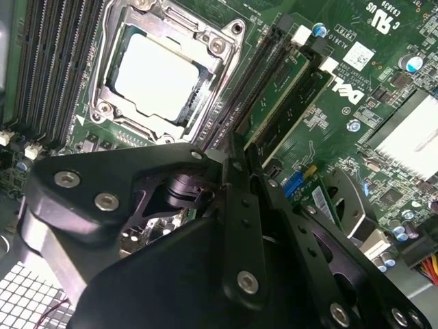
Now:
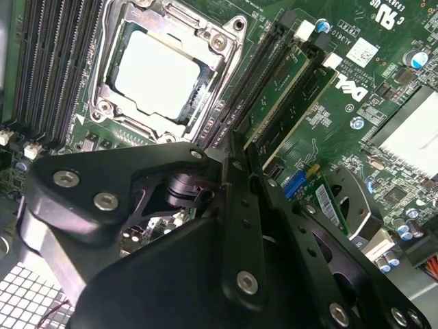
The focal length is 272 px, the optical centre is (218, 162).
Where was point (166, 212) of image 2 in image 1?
[167, 212]
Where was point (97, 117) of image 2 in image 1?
[97, 118]
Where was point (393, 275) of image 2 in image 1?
[390, 276]
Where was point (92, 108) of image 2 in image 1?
[92, 109]
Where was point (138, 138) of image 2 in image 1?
[137, 139]
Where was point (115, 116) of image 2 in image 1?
[115, 118]
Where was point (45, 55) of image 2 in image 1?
[46, 56]
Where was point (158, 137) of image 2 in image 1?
[157, 138]
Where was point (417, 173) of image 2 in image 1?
[412, 175]
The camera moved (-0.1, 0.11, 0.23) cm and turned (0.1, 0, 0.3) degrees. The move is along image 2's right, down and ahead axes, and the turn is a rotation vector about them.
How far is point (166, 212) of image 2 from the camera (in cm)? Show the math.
Match in image 1: (167, 212)
Lens distortion: small
Corrected for the turn = (167, 212) rotated by (-0.1, 0, -0.3) degrees = (167, 213)
Disparity in x = 167 - 166 = 1 px, too small to triangulate
Depth by eye ≈ 10.7 cm
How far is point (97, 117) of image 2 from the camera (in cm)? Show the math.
Match in image 1: (97, 118)
Lens distortion: small
Corrected for the turn = (97, 118) rotated by (-0.1, 0, -0.3) degrees = (97, 119)
Disparity in y = 119 - 117 = 2 px, too small to triangulate
Depth by eye ≈ 18.3 cm
